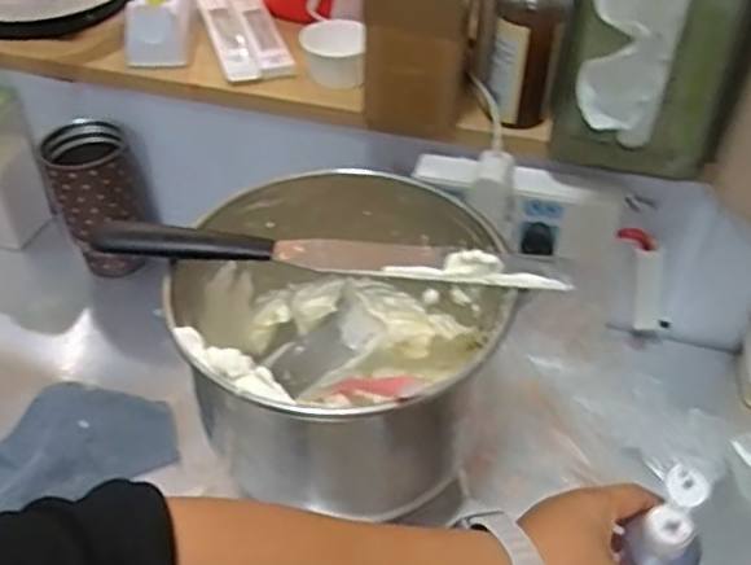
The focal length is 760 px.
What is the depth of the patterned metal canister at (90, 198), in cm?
77.1
